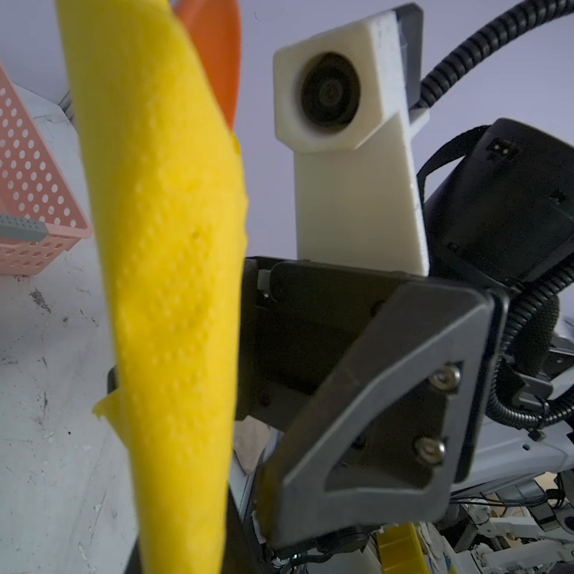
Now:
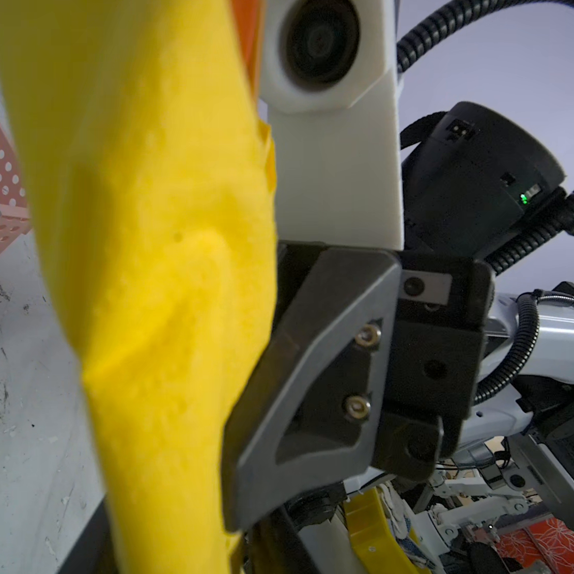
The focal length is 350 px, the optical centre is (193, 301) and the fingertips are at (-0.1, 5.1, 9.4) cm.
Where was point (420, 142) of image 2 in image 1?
[463, 157]
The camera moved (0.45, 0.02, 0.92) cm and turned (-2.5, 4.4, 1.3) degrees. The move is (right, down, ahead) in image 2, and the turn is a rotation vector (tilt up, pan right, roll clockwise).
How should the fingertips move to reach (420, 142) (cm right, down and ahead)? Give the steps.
Same point in image 1: (463, 157)
Lens distortion: small
With the camera's turn undone = (463, 157) rotated by (2.5, -4.4, -1.3) degrees = (424, 141)
Disparity in x = 424 − 420 = 4 px, too small to triangulate
Depth ≈ 16.9 cm
Right of the camera ≈ 11.0 cm
Down from the camera ≈ -7.2 cm
Offset = (right, down, depth) − fingertips = (11.0, -7.2, 16.9) − (-0.1, 5.1, 9.4) = (11.1, -12.3, 7.5) cm
Would the fingertips close on that exact spot? no
